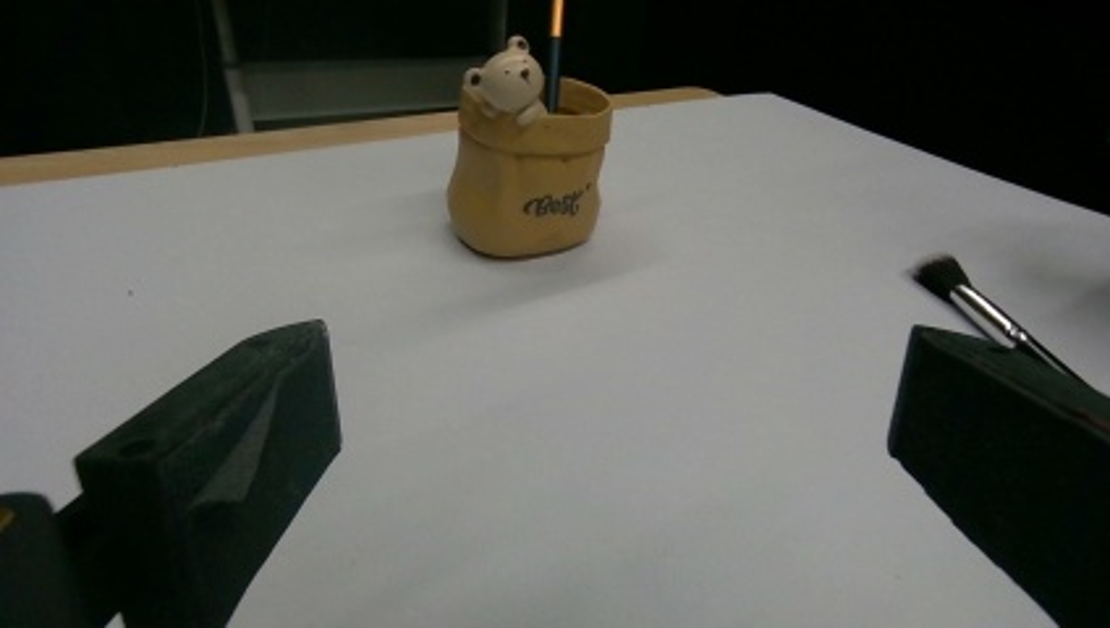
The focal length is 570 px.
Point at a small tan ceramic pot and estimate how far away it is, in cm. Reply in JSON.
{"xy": [522, 189], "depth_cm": 27.9}
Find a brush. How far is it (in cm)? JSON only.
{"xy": [941, 278], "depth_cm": 31.8}
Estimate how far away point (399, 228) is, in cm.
32.0
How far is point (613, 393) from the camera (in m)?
0.233
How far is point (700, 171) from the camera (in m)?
0.439
